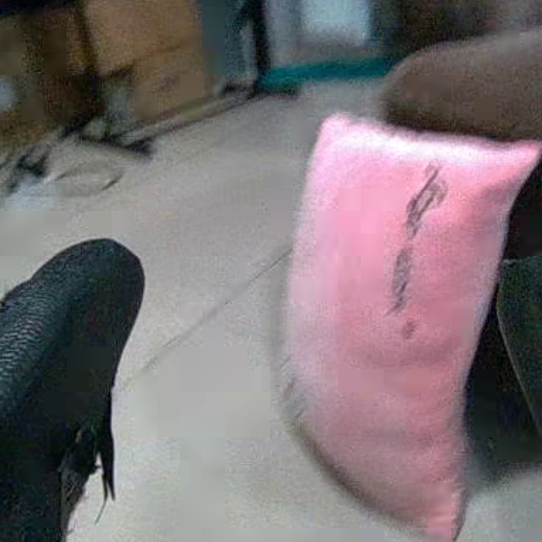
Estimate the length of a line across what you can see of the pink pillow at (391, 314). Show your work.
Real span ~ 36.3 cm
Edges: (353, 491), (432, 133)
Span in pixels = sqrt((432 - 353)**2 + (491 - 133)**2) = 367 px
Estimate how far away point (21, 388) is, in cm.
6.1
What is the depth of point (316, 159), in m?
0.623
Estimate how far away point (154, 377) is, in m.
0.801
